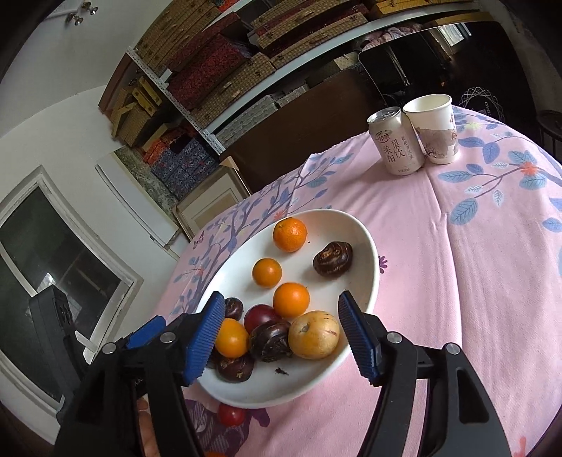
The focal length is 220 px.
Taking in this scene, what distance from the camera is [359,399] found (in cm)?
12.3

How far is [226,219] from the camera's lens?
1.927 ft

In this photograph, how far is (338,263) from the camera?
0.679 feet

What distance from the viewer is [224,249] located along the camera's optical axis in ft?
1.538

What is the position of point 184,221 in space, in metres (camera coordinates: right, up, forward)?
(-0.705, 0.133, 1.439)

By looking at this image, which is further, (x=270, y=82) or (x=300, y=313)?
(x=270, y=82)

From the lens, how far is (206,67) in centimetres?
74.5

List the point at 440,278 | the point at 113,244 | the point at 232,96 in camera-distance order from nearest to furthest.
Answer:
the point at 440,278
the point at 232,96
the point at 113,244

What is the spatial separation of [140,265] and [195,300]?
110.3cm

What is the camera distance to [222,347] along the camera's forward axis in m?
0.185

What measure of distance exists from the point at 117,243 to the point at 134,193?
38.4cm

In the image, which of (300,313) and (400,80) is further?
(400,80)

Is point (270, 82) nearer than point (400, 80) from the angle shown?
No

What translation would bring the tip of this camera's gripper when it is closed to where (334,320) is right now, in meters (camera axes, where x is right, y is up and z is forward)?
(0.039, -0.025, 0.026)

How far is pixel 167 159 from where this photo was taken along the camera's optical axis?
131.6 centimetres

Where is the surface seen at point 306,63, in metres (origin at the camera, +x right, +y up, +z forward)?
(0.125, 0.911, 0.837)

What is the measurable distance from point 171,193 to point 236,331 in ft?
5.331

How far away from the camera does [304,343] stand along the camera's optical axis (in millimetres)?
151

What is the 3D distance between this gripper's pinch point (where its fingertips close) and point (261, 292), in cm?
15.7

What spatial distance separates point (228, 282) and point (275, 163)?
919 millimetres

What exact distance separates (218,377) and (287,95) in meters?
1.149

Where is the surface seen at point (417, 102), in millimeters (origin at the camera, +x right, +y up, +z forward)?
(189, 193, 214)

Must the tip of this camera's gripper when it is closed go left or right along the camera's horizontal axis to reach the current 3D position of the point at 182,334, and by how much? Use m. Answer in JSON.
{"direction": "left", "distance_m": 0.043}

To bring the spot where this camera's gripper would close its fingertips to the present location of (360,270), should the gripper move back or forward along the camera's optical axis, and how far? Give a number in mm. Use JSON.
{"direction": "forward", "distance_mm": 64}

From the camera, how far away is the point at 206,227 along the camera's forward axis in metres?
0.677

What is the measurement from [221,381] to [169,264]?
140.4cm

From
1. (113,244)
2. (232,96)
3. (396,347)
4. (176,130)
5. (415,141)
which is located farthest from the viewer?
(176,130)
